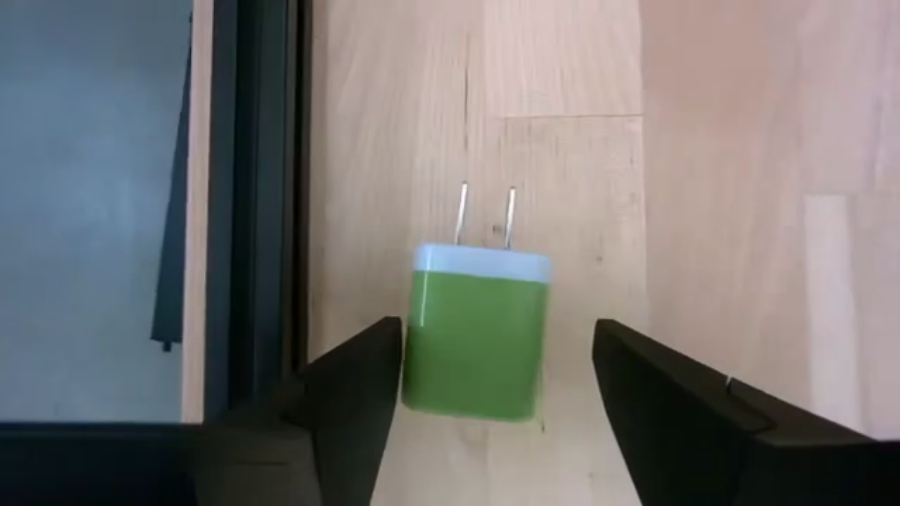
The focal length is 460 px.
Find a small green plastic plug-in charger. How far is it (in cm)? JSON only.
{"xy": [476, 333], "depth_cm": 10.1}
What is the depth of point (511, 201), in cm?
13.2
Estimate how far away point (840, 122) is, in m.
0.133
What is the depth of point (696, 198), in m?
0.132
